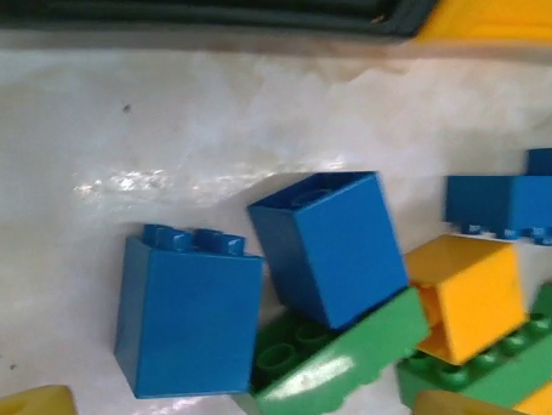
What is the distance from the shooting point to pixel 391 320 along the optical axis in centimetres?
15.3

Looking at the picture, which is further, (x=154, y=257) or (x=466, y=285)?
(x=466, y=285)

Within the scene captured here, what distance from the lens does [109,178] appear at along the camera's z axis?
0.457ft

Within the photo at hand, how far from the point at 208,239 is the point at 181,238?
0.012 metres

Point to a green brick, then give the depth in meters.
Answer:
(337,362), 0.144 meters

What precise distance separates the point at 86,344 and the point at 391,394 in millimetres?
126

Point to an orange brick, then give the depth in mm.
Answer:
[464, 297], 168 mm

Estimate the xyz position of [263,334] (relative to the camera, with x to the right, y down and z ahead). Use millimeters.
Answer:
(-4, 44, 164)

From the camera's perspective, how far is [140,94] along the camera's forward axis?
0.143 metres

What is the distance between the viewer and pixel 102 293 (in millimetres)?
140

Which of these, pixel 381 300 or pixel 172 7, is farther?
pixel 381 300

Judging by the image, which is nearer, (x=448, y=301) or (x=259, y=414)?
(x=259, y=414)

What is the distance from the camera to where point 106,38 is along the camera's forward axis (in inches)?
5.40

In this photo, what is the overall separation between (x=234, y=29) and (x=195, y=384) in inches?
3.71

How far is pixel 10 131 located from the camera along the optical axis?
12.6 cm

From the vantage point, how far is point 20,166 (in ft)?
0.418

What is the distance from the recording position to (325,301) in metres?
0.140

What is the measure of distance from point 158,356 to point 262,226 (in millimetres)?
55

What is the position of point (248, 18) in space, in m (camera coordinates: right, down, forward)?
(-0.007, -0.047, 0.123)
